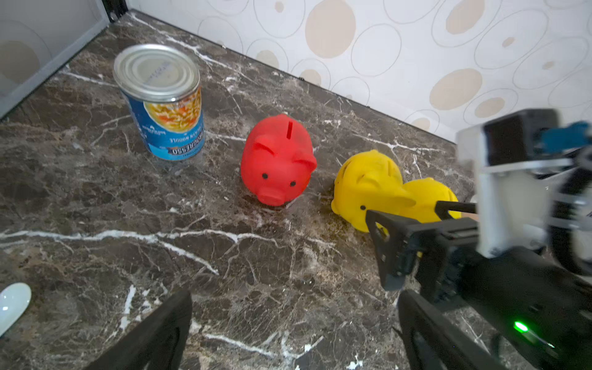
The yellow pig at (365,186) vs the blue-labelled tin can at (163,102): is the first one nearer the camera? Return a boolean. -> False
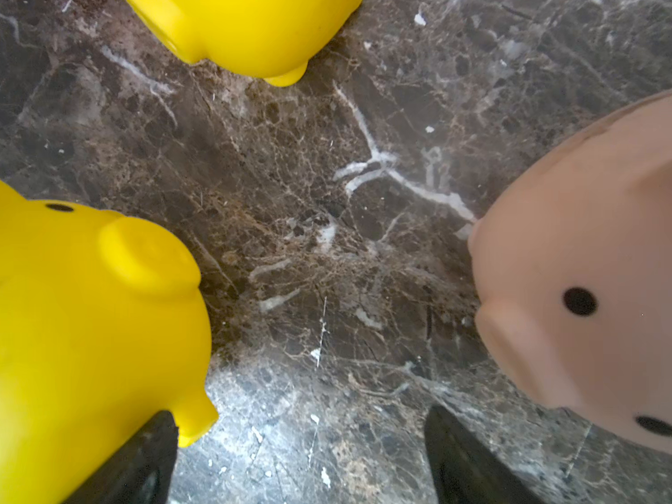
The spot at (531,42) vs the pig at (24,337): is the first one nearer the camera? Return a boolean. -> False
